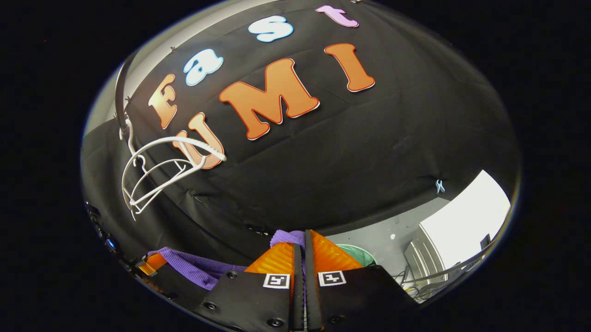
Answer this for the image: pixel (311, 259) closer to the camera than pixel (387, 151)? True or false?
true
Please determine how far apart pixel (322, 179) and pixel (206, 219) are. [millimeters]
~786 millimeters
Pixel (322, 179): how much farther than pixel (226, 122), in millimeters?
~209 millimeters
